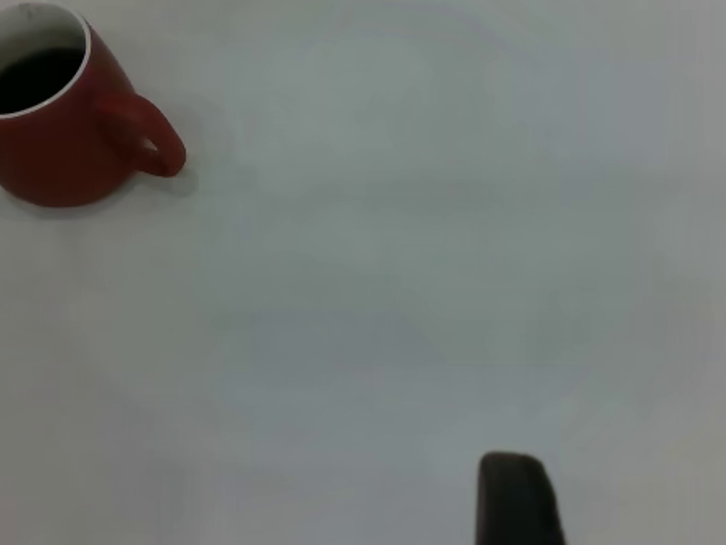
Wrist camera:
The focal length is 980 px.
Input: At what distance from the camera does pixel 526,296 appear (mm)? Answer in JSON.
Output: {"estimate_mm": 517}
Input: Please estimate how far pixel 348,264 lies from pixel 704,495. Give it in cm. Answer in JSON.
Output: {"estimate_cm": 20.9}
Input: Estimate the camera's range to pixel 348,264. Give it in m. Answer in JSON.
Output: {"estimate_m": 0.534}
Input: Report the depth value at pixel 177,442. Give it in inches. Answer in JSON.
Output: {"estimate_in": 19.5}
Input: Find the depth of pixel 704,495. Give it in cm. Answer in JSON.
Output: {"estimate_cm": 46.2}
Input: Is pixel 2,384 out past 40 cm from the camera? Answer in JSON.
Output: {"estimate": true}
